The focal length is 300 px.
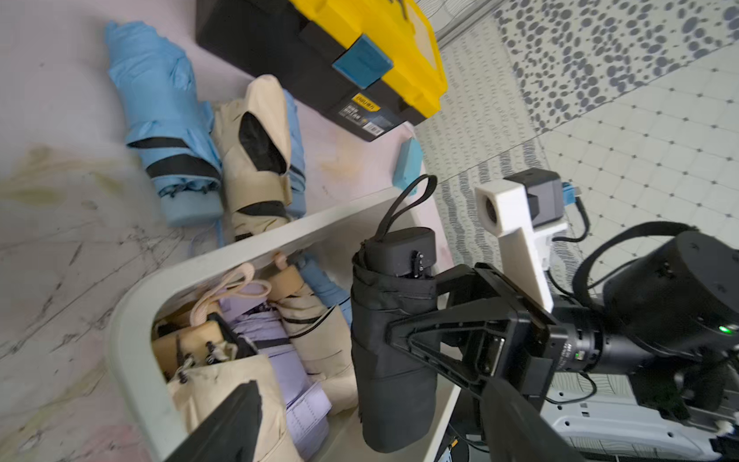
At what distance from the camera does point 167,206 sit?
26.2cm

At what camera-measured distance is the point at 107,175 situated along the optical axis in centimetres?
25.8

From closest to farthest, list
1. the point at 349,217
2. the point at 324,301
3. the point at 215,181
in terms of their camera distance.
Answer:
the point at 349,217 < the point at 215,181 < the point at 324,301

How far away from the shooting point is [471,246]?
2.645 feet

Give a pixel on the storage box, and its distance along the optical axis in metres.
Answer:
(135,312), 0.130 metres

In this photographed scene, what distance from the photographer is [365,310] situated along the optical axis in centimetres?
20.1

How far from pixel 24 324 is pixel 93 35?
0.247 m

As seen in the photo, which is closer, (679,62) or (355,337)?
(355,337)

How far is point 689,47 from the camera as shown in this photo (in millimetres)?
537

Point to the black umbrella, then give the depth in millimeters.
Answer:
(389, 386), 208 millimeters

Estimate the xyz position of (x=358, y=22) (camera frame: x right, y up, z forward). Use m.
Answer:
(-0.013, 0.232, 0.355)

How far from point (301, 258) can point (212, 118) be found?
16.5 cm

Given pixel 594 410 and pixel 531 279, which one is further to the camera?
pixel 594 410

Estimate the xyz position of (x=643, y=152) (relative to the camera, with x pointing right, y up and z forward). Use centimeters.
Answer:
(54.1, 14.5, 58.2)

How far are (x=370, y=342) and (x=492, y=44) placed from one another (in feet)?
2.678

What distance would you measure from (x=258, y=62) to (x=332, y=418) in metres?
0.413

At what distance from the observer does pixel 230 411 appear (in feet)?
0.263

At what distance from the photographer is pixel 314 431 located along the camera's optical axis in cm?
27.9

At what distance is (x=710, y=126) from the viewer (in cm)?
52.4
